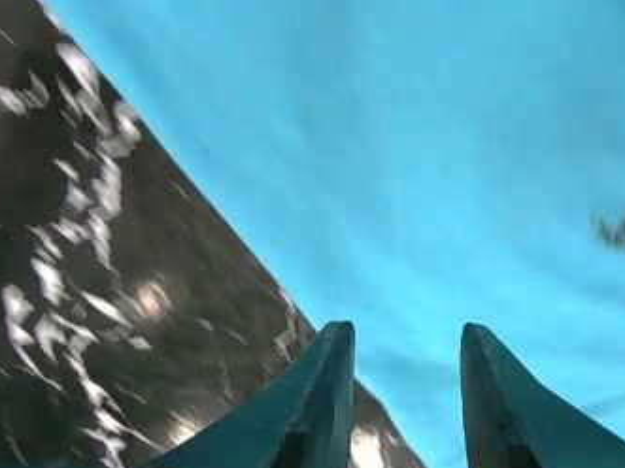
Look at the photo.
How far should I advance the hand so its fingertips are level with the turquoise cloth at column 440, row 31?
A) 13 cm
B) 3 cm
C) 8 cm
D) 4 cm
C) 8 cm
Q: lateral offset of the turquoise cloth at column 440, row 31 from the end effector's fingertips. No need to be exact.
right: 1 cm
